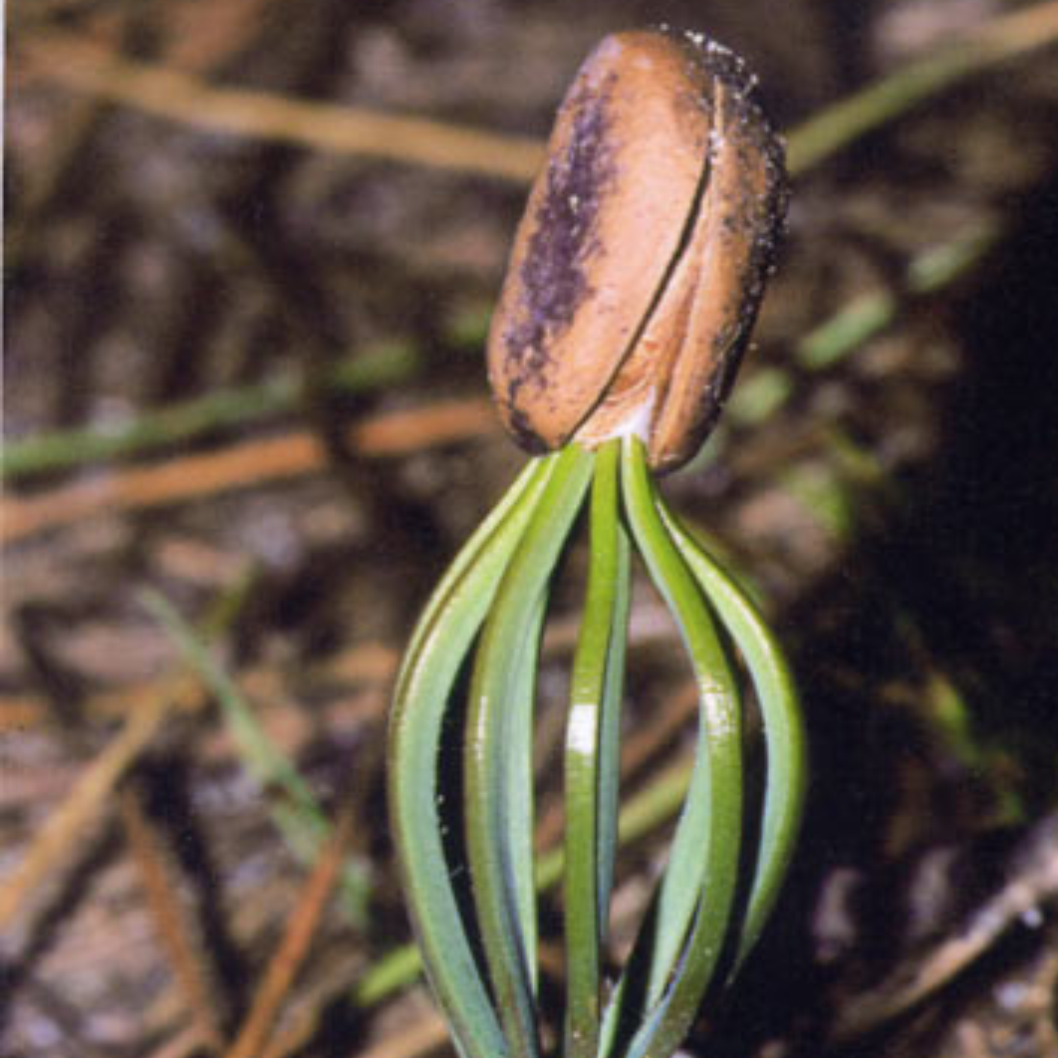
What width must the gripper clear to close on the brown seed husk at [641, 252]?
0.009 meters

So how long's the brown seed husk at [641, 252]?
0.015 meters

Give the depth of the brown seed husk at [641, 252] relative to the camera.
0.092 meters

